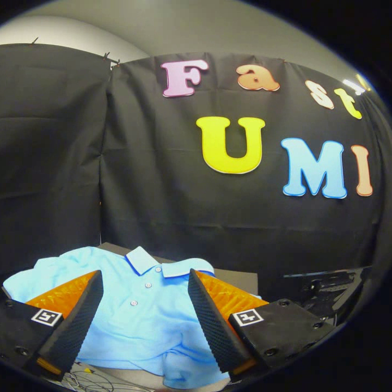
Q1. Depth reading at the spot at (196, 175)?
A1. 82.2 centimetres

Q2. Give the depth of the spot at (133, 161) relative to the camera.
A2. 80.1 centimetres

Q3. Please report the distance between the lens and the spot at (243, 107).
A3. 73.8 centimetres

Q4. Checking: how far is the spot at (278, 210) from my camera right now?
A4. 77.1 centimetres

